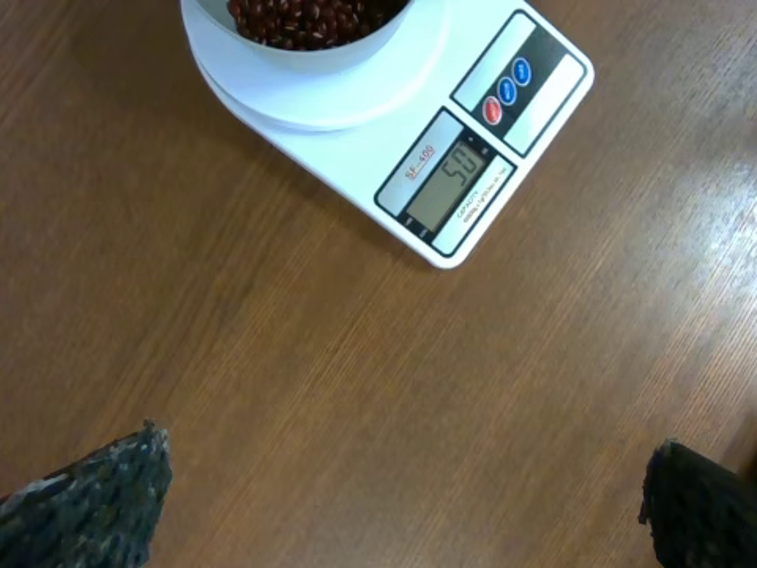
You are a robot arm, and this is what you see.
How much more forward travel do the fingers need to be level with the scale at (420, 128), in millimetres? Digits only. 226
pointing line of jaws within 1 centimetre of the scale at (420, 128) no
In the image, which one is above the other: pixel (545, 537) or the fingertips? the fingertips
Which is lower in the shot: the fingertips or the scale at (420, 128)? the fingertips
